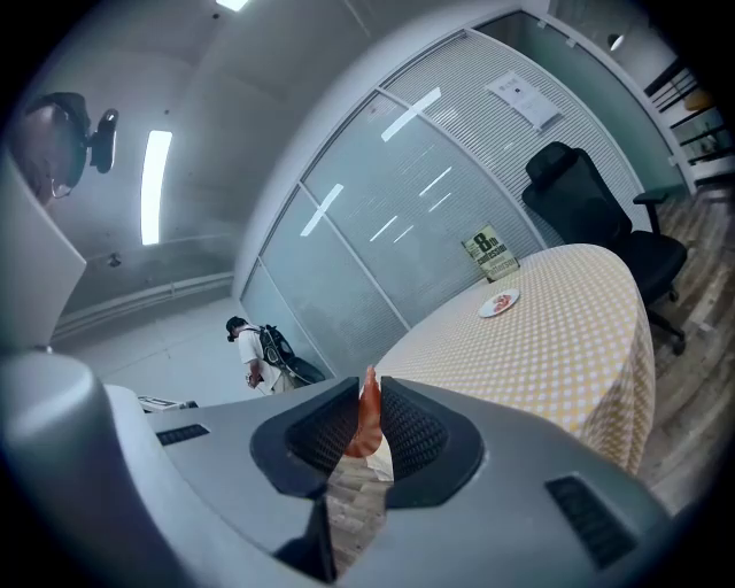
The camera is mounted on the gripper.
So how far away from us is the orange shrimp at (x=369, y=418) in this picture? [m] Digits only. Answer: 0.10
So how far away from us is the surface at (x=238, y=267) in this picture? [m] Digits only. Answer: 2.26
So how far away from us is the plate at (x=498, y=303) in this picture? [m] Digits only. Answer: 0.50
